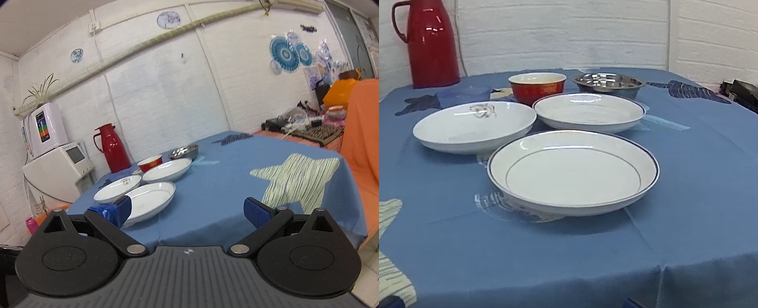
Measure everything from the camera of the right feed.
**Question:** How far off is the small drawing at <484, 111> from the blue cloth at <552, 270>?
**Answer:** Roughly 375 mm.

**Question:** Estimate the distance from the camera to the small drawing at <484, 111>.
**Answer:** Its depth is about 564 mm.

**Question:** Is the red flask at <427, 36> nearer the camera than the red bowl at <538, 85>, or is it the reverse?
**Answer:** The red bowl is nearer.

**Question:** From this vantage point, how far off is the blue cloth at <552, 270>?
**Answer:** Close to 252 mm.

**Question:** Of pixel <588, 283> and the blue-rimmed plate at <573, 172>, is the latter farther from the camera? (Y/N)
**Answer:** Y.

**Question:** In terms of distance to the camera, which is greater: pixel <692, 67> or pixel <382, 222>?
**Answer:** Pixel <692, 67> is the farther one.

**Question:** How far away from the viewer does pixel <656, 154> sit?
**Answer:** Looks like 458 mm.

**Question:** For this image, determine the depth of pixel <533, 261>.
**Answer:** About 261 mm.

